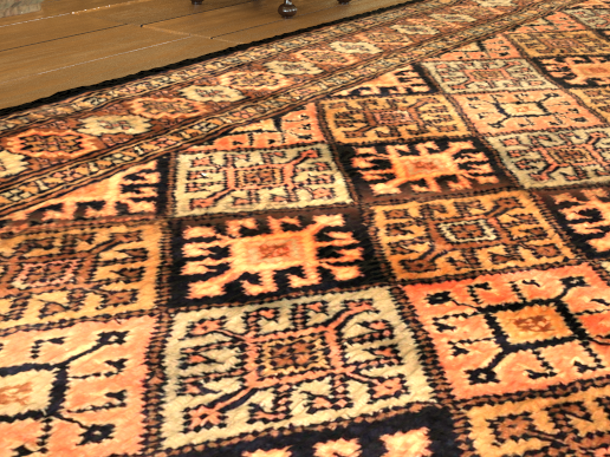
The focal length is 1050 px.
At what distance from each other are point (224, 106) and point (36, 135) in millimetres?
955

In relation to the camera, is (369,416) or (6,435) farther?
(369,416)

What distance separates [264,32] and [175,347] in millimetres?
4311

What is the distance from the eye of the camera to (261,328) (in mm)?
2873

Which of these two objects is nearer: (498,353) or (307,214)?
(498,353)

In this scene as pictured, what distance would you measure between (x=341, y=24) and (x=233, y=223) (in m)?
3.69

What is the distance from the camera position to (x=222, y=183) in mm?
3966

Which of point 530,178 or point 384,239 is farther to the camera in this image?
point 530,178

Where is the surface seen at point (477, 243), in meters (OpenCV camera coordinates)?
(0.58, 0.05, 3.54)

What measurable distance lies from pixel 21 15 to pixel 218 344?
476cm

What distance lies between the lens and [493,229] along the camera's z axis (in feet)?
12.0

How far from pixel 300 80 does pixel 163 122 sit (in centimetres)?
107

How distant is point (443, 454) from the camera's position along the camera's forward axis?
93.0 inches

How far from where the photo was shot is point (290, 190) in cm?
394

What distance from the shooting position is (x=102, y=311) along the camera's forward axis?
294 cm

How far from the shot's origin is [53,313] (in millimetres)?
2893

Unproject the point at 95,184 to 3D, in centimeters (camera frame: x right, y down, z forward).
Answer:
(-78, -16, 389)

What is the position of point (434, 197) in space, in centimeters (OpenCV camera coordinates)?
(48, -11, 394)

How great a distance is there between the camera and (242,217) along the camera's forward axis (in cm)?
365

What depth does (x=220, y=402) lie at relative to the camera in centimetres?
251

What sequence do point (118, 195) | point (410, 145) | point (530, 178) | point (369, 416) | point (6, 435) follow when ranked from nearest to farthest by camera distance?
point (6, 435) < point (369, 416) < point (118, 195) < point (530, 178) < point (410, 145)

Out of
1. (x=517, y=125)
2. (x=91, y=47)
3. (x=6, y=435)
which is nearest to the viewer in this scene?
(x=6, y=435)

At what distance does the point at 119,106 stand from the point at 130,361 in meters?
2.42
